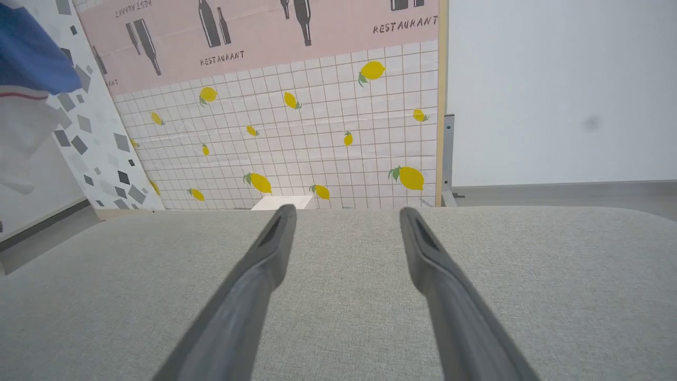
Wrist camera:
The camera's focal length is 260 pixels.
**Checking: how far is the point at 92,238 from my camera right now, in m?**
Around 0.492 metres.

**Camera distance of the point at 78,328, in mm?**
Roughly 272 millimetres.

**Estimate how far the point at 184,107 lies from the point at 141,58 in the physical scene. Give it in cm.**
They're about 22.3 centimetres apart.

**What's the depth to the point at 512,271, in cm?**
27.0 centimetres or so.

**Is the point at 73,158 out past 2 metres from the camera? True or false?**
False

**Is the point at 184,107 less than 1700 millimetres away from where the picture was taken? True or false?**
True

